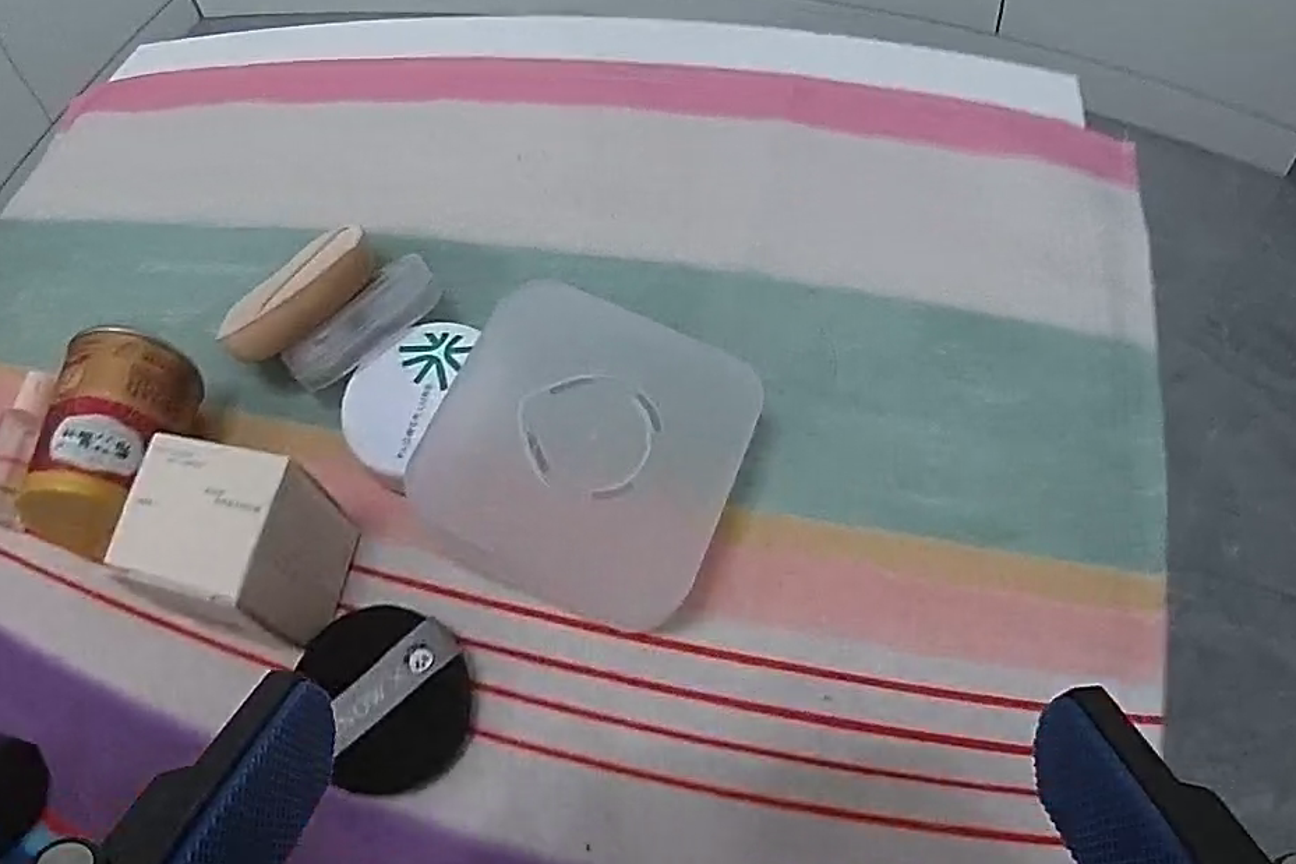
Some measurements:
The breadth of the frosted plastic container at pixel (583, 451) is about 8.0 cm.
